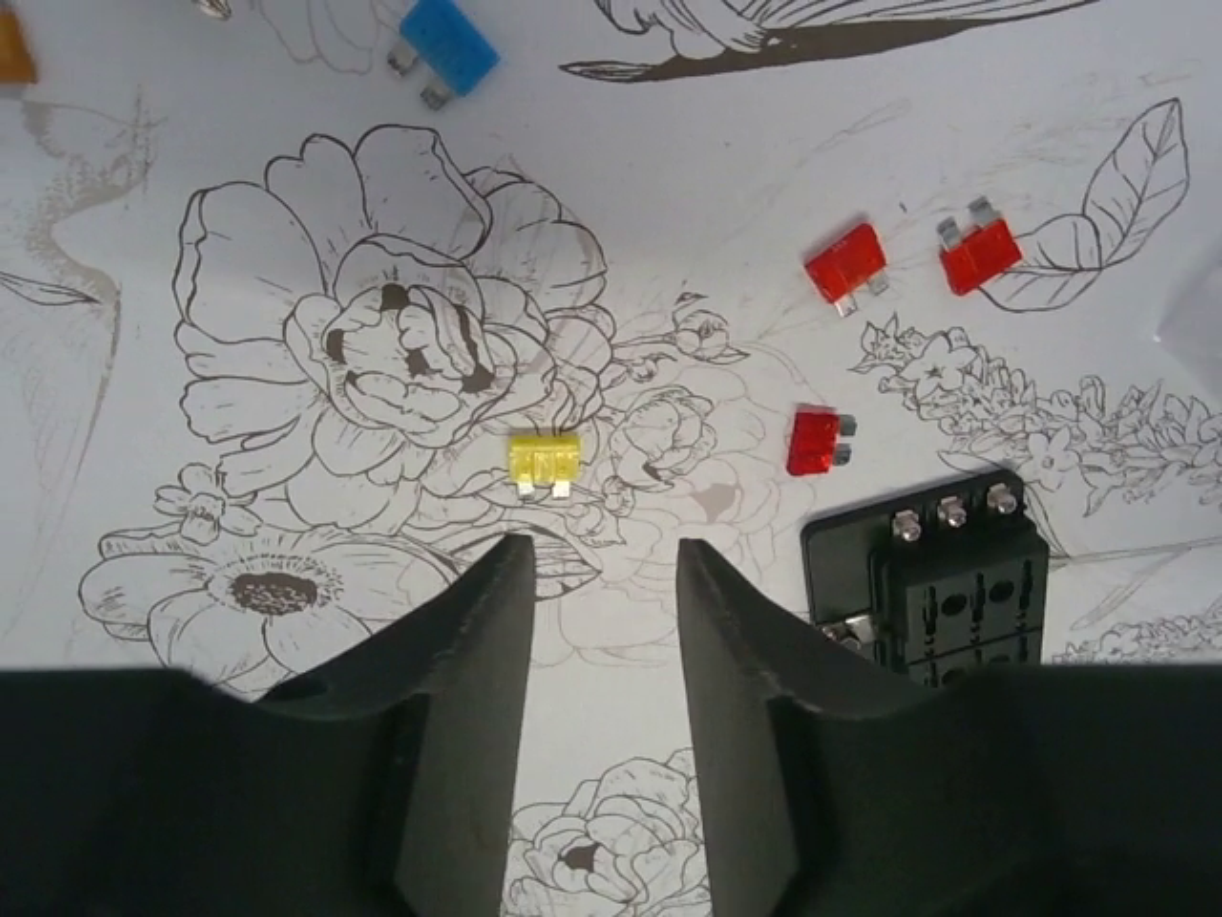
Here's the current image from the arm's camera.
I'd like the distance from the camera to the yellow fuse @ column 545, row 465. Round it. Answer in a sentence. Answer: The depth of the yellow fuse @ column 545, row 465 is 20cm.
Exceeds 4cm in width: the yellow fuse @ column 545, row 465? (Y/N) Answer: N
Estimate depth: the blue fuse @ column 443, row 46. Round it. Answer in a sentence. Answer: Looking through the camera, the blue fuse @ column 443, row 46 is about 16cm away.
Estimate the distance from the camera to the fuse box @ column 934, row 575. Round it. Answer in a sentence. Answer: Along the camera's viewing axis, the fuse box @ column 934, row 575 is 22cm out.
